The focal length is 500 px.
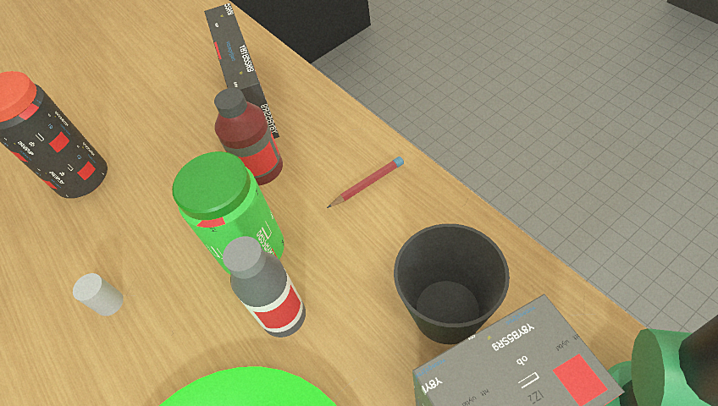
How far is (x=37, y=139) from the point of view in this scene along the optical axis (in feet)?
1.689

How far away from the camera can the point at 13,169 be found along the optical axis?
25.18 inches

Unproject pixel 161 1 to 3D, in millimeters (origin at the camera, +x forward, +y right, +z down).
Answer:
(813, -325, -332)

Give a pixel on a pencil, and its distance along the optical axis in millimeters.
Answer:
(367,181), 551 millimeters

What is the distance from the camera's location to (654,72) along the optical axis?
1545mm

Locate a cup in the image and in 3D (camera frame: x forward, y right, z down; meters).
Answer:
[450, 281], at (0.480, 0.089, 0.076)

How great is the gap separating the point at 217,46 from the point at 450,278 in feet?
1.240

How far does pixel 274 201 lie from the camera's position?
1.845ft

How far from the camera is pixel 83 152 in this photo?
1.861 ft

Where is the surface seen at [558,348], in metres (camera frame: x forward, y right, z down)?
(0.276, 0.111, 0.081)

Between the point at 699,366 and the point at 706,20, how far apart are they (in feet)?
5.972

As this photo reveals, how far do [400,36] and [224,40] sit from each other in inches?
50.98

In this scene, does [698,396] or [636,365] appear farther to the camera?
[636,365]

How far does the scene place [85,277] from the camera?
1.601 feet

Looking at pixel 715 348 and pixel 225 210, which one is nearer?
pixel 715 348

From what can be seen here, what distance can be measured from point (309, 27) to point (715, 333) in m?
1.578

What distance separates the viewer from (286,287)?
1.374 ft

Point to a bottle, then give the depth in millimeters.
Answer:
(264, 287), 393 millimeters

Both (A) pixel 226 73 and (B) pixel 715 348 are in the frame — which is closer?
(B) pixel 715 348

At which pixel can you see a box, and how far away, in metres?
[236,58], 0.568 metres

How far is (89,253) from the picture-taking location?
0.553 m
